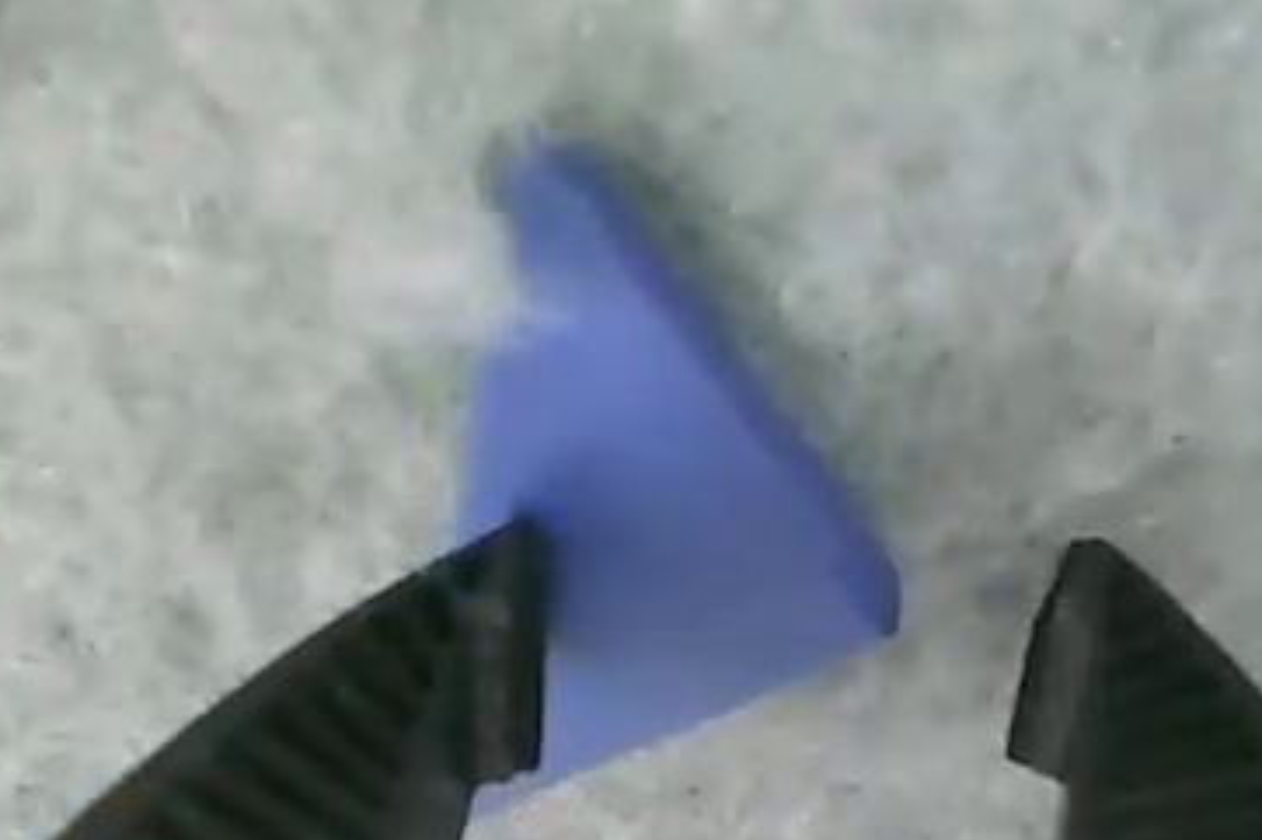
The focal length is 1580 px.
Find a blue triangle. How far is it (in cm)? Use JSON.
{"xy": [719, 569], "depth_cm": 11.5}
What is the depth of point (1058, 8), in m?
0.100
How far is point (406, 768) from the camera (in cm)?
10.0
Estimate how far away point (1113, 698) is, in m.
0.103
